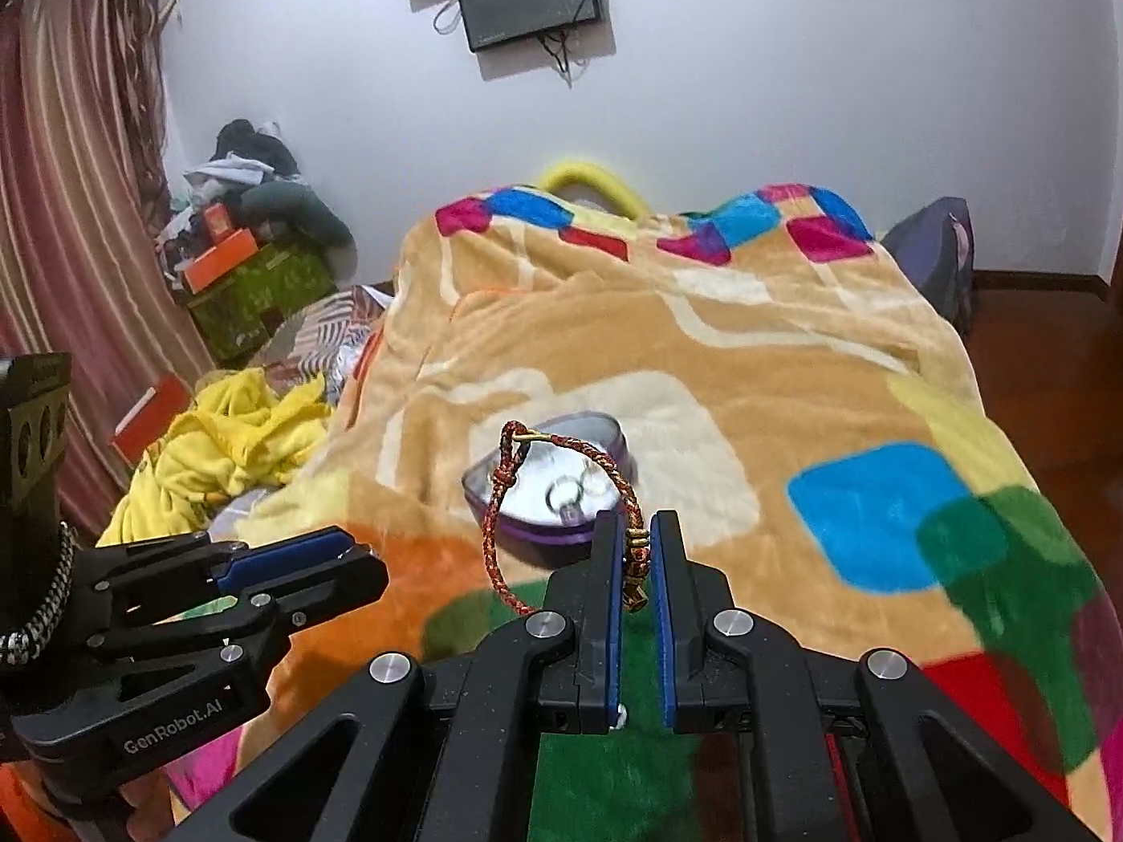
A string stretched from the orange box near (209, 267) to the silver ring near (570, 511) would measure 165.2 cm.
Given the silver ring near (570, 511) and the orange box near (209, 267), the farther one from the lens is the orange box.
